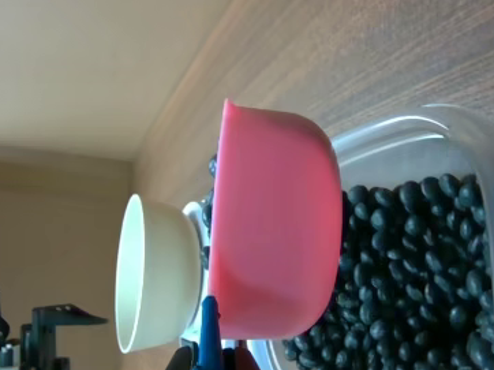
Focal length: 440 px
> Okay, and how long is the pink plastic measuring scoop?
67 mm
> Could you tell me the width of the pink plastic measuring scoop?
36 mm
> How far into the scene is the pink plastic measuring scoop, counting from the camera?
123 mm
